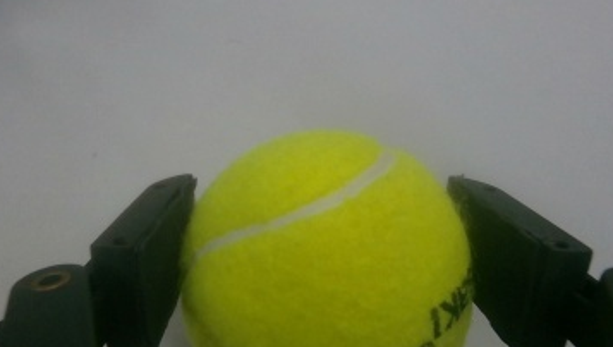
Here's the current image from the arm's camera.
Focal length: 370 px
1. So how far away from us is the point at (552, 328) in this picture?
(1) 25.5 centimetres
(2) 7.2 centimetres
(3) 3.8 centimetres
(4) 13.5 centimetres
2
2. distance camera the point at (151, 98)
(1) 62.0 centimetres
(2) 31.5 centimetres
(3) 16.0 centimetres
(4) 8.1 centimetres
3
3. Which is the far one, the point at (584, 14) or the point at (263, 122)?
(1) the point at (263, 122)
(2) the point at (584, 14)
2
